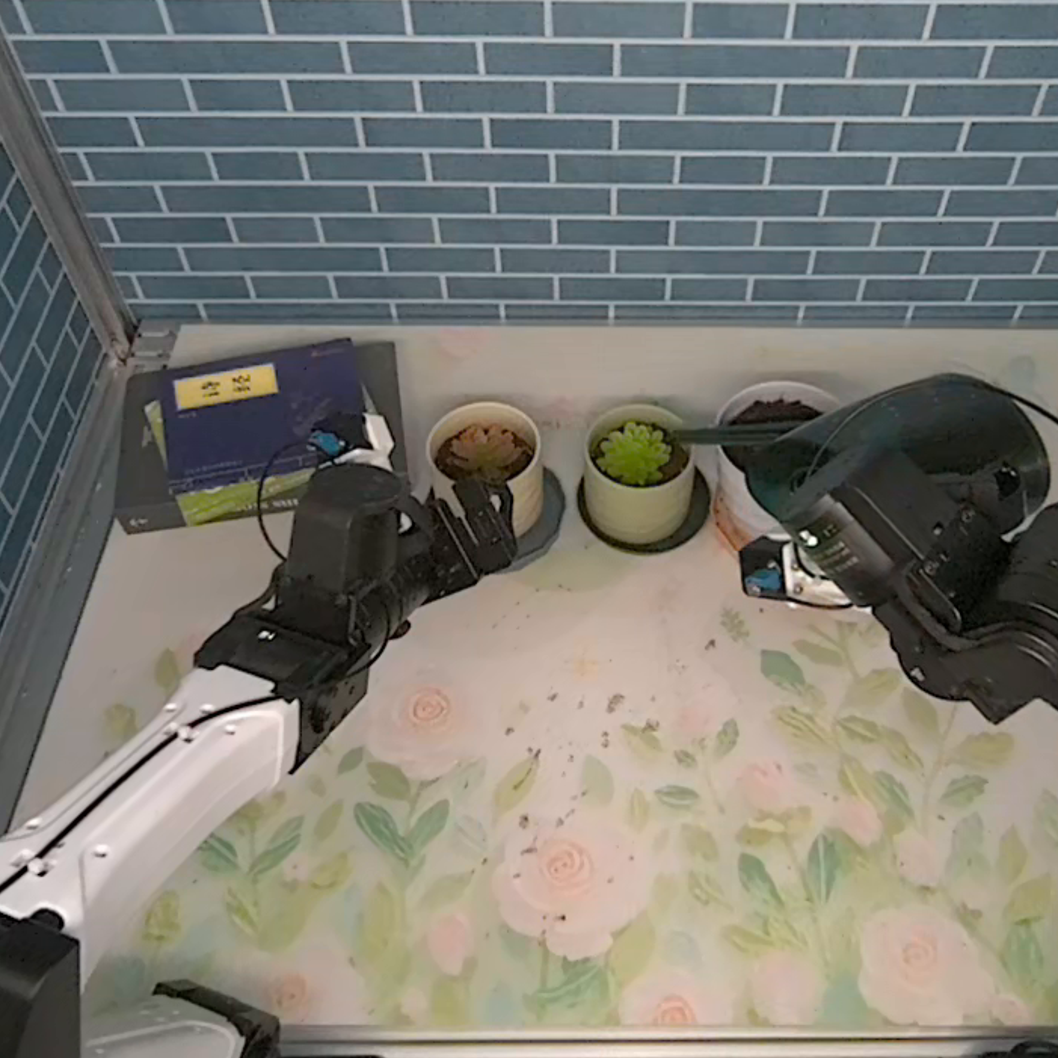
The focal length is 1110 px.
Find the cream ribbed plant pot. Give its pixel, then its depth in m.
(527, 492), 1.005 m
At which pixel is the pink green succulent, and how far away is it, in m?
(491, 452), 1.013 m
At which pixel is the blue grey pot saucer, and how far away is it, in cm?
(536, 542), 104.3 cm
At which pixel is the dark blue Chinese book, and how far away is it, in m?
(246, 415), 1.053 m
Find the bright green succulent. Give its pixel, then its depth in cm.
(636, 452), 100.3 cm
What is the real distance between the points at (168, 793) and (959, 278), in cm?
96.8
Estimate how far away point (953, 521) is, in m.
0.518
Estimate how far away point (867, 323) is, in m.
1.280
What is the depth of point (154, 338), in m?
1.251
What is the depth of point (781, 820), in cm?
88.9
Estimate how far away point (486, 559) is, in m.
0.781
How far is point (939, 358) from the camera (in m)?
1.229
